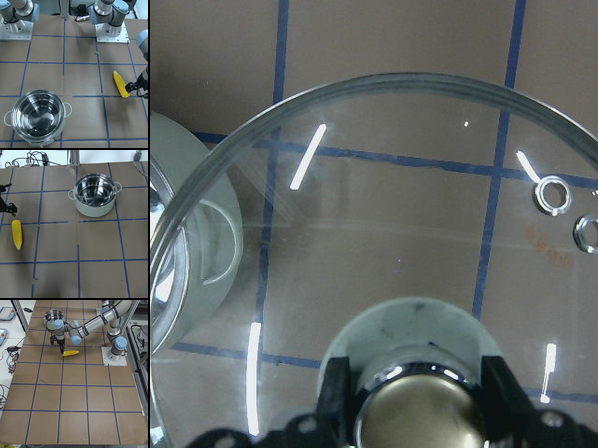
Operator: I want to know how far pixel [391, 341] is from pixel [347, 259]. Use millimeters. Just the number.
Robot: 312
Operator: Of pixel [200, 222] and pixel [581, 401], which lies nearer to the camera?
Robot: pixel [200, 222]
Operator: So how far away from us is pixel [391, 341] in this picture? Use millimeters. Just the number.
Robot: 150
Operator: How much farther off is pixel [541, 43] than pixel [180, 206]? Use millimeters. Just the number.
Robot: 223
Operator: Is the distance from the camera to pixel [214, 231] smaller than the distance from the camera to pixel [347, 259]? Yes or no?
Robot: yes
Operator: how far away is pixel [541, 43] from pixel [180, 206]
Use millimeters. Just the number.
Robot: 375
